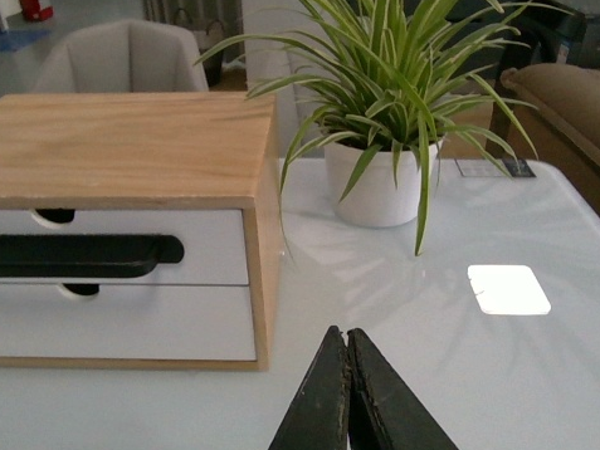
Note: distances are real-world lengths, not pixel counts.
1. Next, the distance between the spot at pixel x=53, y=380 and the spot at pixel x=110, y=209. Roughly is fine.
approx 22 centimetres
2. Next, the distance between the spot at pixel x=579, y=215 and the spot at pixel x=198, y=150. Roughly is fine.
approx 61 centimetres
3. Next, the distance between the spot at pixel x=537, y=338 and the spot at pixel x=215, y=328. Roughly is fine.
approx 36 centimetres
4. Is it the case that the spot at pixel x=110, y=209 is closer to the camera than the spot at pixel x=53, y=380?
yep
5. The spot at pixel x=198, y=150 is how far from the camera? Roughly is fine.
It's about 48 centimetres away.
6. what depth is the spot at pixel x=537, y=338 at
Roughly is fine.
It's 55 centimetres away.
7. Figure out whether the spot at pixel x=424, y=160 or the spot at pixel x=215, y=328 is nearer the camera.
The closer one is the spot at pixel x=215, y=328.
